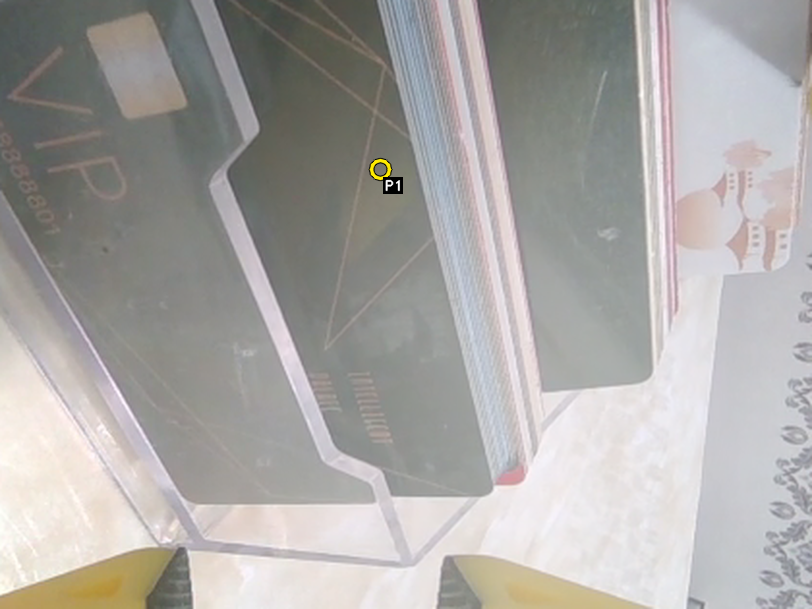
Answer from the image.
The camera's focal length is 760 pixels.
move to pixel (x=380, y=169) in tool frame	Right by 1 cm / up by 5 cm / forward by 1 cm.
